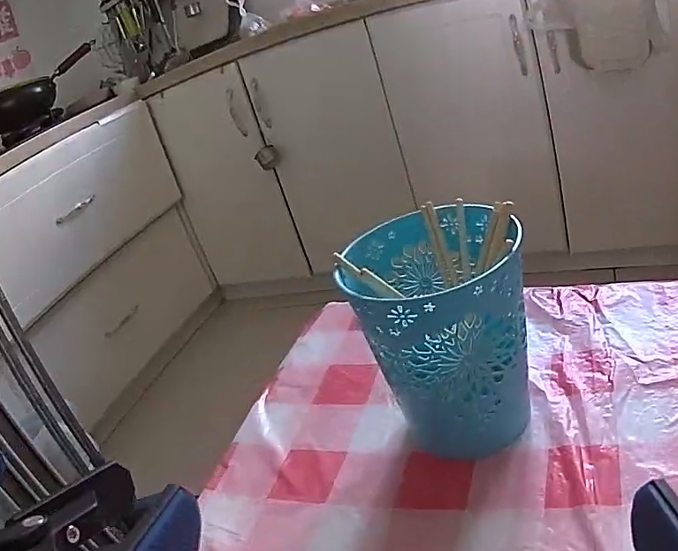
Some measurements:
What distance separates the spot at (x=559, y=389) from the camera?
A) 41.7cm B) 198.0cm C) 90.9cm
A) 41.7cm
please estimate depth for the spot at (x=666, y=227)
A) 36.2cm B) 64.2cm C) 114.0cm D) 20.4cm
C) 114.0cm
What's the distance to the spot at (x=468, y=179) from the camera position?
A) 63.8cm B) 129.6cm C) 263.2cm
B) 129.6cm
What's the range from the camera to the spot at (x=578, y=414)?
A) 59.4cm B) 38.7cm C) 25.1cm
B) 38.7cm
